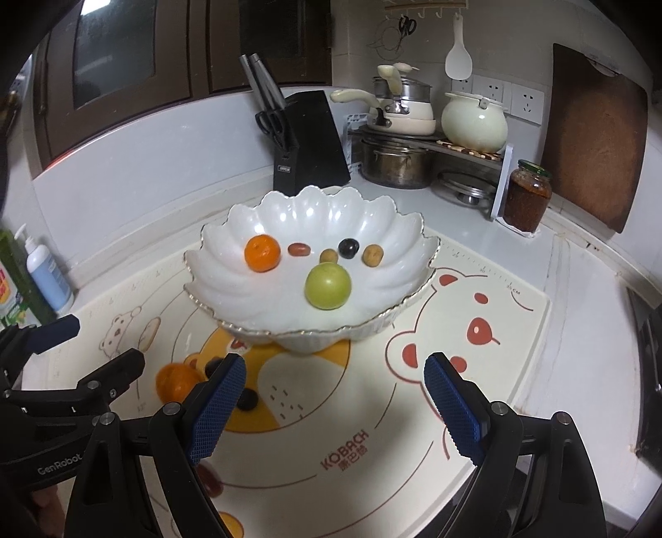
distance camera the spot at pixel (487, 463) ~47 mm
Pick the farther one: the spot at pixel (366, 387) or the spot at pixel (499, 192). the spot at pixel (499, 192)
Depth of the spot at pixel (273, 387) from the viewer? ~213 mm
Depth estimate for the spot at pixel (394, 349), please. ~243 mm
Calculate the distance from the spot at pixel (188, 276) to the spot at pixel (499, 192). ~571 mm
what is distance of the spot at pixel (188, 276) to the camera ~334 mm
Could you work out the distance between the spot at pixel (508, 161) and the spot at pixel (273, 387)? ~520 mm
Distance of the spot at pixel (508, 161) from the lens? ~354 mm
